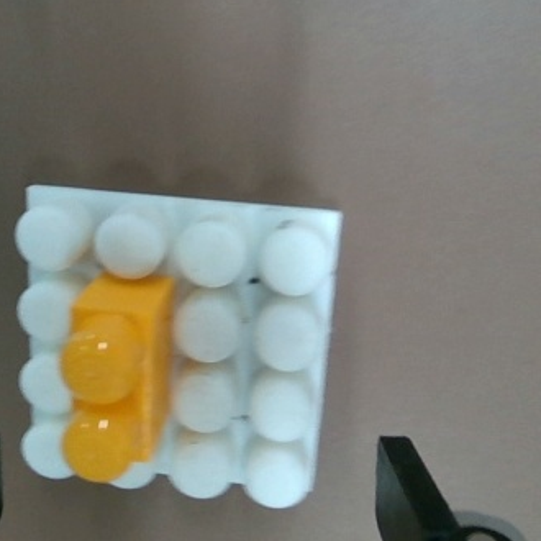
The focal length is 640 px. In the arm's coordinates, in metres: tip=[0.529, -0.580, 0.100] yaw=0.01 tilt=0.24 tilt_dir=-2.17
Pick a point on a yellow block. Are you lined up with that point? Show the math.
Yellow block: at (112, 372)
Spot straight below the gripper: (237, 299)
Offset right in the image ≈ -0.036 m
Offset up in the image ≈ -0.006 m
Image right, in the arm's axes = (cos(yaw), sin(yaw)) = (cos(0.01), sin(0.01)) = (1.000, 0.010)
Image up, in the arm's axes = (-sin(yaw), cos(yaw)) = (-0.010, 1.000)
Move = offset right × image right + offset up × image up = -0.036 × (1.000, 0.010) + (-0.006) × (-0.010, 1.000) = (-0.036, -0.006) m
New position = tip + move = (0.529, -0.580) + (-0.036, -0.006) = (0.493, -0.586) m
Distance to move = √((-0.036)² + (-0.006)²) = 0.036 m
Lined up (within 0.02 m)? 0.036 ≥ 0.02, so no
